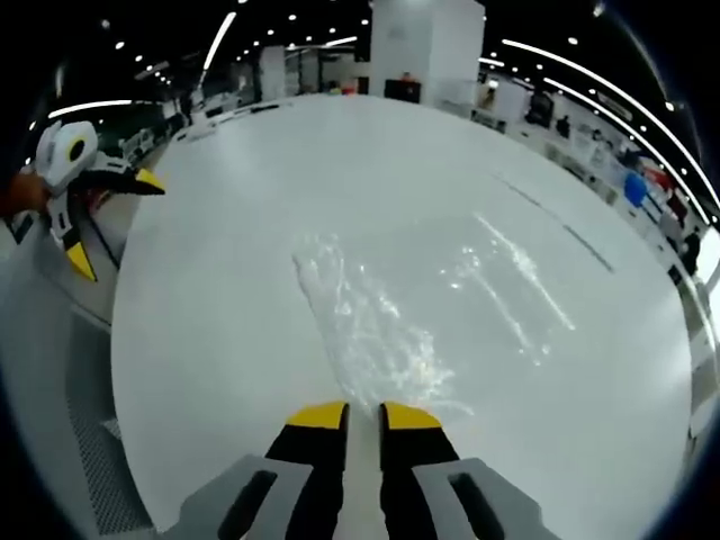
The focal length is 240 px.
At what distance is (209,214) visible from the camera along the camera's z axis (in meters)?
0.239

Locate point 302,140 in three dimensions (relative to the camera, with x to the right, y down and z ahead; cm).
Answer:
(-12.3, -30.6, 41.7)

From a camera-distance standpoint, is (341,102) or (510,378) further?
(341,102)

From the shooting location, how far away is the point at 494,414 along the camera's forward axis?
0.380ft

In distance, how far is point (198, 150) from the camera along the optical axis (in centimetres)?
45.8

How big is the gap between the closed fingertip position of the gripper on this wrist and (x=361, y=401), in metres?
0.015

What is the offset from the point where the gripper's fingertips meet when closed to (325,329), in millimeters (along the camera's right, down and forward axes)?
(-34, -27, 25)

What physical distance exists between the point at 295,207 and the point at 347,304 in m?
0.140

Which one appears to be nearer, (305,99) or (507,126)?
(305,99)

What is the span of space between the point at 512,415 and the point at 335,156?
0.399m

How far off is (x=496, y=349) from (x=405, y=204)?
0.181 metres

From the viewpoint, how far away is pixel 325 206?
9.60 inches

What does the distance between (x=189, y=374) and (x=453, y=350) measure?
0.180 m

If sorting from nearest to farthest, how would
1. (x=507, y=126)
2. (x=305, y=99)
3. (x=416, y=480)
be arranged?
(x=416, y=480) → (x=305, y=99) → (x=507, y=126)

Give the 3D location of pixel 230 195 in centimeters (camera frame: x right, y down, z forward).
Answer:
(-17.5, -12.2, 26.7)

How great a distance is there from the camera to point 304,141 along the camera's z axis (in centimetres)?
41.1

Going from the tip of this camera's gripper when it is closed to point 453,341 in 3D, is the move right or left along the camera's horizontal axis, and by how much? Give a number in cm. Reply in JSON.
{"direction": "right", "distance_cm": 5.2}

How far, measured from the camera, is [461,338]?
151mm

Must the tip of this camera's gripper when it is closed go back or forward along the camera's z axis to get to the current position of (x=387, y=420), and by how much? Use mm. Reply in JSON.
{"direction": "back", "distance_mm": 40}

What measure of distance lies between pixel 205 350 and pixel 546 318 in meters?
0.273

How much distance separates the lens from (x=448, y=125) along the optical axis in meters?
0.622

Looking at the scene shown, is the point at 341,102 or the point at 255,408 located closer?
the point at 255,408

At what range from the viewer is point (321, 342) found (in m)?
0.146

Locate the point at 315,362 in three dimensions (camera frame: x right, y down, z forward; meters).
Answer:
(-0.028, 0.047, 0.138)

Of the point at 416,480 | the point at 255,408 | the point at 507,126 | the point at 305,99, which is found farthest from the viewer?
the point at 507,126

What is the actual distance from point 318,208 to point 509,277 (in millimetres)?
203

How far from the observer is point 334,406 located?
0.318ft
